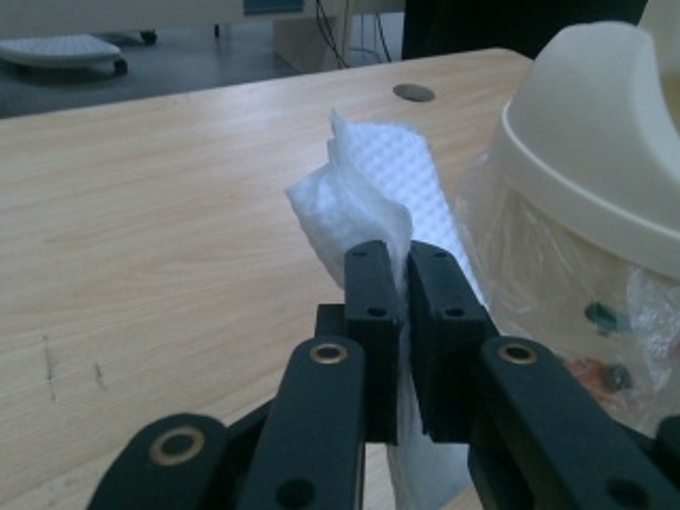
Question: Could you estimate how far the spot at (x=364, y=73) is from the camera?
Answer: Approx. 57.4 cm.

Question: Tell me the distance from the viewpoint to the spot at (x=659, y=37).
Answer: Approx. 13.7 cm.

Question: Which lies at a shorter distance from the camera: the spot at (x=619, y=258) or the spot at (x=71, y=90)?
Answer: The spot at (x=619, y=258).

